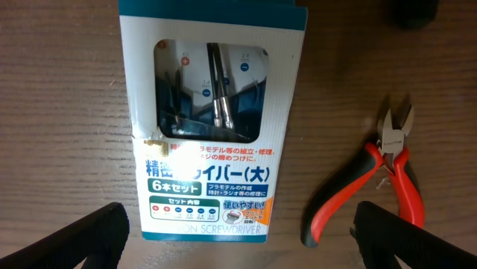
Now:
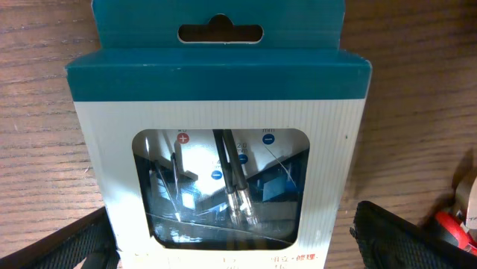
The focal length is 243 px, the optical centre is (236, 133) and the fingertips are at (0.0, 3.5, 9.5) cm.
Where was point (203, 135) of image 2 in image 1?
[199, 60]
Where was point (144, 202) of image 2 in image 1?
[156, 99]
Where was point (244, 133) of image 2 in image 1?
[228, 59]
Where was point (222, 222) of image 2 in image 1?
[208, 121]
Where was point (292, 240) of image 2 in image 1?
[255, 137]
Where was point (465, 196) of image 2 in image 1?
[381, 127]
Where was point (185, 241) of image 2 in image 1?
[180, 133]
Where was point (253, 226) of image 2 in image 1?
[229, 127]
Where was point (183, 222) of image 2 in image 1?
[181, 117]
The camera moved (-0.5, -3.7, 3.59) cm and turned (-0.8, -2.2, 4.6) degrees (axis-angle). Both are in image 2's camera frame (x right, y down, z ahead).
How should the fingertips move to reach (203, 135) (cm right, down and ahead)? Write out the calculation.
In image 1: (199, 60)
Lens distortion: small
With the camera's turn undone = (199, 60) rotated by (0.8, 2.2, -4.6) degrees = (203, 60)
Parallax in y = 60 − 135 = -75 px
Pixels from centre = 60 − 133 = -73 px
Depth = (focal length × move down − pixels from centre × move ahead) ÷ parallax = (243 × (-3.7) − (-73) × 3.59) ÷ (-75) = (-899.1 − (-262.07)) ÷ (-75) = -637.03 ÷ (-75) = 8.5 cm
Right of the camera = (x − centre x) × depth ÷ focal length = (203 − 236) × 8.5 ÷ 243 = -1.2 cm
Down from the camera = (y − centre y) × depth ÷ focal length = (135 − 133) × 8.5 ÷ 243 = 0.1 cm
Offset = (right, down, depth) − fingertips = (-1.2, 0.1, 8.5) − (0.0, 3.5, 9.5) = (-1.2, -3.4, -1.0) cm
Between the fingers? no
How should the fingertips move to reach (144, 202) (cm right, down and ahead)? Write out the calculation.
In image 1: (156, 99)
Lens distortion: small
With the camera's turn undone = (156, 99) rotated by (0.8, 2.2, -4.6) degrees = (164, 102)
Parallax in y = 102 − 202 = -100 px
Pixels from centre = 102 − 133 = -31 px
Depth = (focal length × move down − pixels from centre × move ahead) ÷ parallax = (243 × (-3.7) − (-31) × 3.59) ÷ (-100) = (-899.1 − (-111.29)) ÷ (-100) = -787.81 ÷ (-100) = 7.9 cm
Right of the camera = (x − centre x) × depth ÷ focal length = (144 − 236) × 7.9 ÷ 243 = -3.0 cm
Down from the camera = (y − centre y) × depth ÷ focal length = (202 − 133) × 7.9 ÷ 243 = 2.2 cm
Offset = (right, down, depth) − fingertips = (-3.0, 2.2, 7.9) − (0.0, 3.5, 9.5) = (-3.0, -1.3, -1.6) cm
Between the fingers? maybe
